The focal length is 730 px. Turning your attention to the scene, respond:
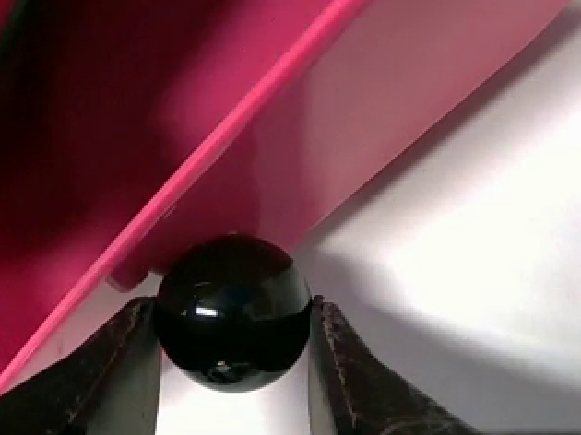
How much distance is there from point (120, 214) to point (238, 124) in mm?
101

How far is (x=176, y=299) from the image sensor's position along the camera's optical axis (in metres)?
0.130

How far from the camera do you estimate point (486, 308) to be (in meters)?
0.144

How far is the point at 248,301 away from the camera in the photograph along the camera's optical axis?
128 mm

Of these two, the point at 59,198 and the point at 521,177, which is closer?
the point at 521,177

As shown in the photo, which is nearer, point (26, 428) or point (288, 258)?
point (26, 428)

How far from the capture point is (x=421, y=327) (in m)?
0.154

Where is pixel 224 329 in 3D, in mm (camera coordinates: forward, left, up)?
(127, 12, -20)

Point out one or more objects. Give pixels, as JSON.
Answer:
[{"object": "pink drawer", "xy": [292, 26]}]

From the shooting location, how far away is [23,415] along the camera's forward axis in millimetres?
84

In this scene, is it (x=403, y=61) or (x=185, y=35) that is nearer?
(x=403, y=61)

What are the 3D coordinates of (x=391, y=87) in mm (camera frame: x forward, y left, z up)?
(115, -16, 20)

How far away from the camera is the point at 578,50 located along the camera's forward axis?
0.130 metres

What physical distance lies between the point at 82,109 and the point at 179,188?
0.102 metres

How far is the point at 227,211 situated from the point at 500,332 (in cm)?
5.9

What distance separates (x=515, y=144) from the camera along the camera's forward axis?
0.452 ft

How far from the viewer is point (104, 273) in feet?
0.405

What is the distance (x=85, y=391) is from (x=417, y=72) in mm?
69
